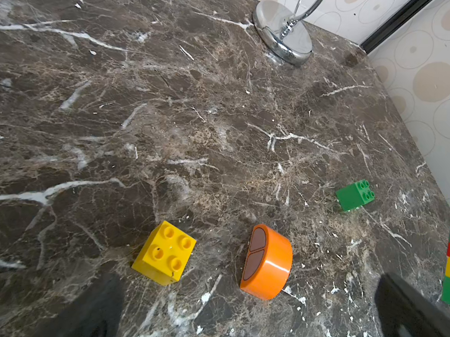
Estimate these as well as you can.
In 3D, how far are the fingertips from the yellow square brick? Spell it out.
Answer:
twelve centimetres
